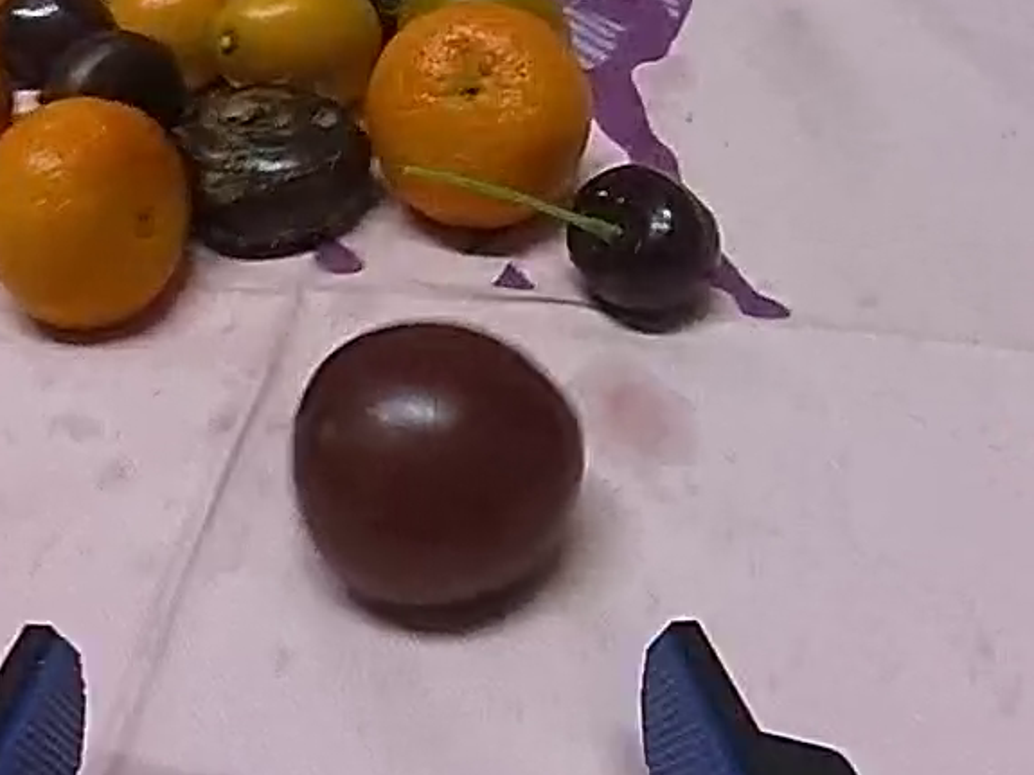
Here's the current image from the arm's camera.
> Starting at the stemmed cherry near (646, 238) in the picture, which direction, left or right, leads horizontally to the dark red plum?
left
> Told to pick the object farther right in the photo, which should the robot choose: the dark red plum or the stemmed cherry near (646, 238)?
the stemmed cherry
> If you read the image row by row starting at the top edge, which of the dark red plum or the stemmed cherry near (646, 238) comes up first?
the stemmed cherry
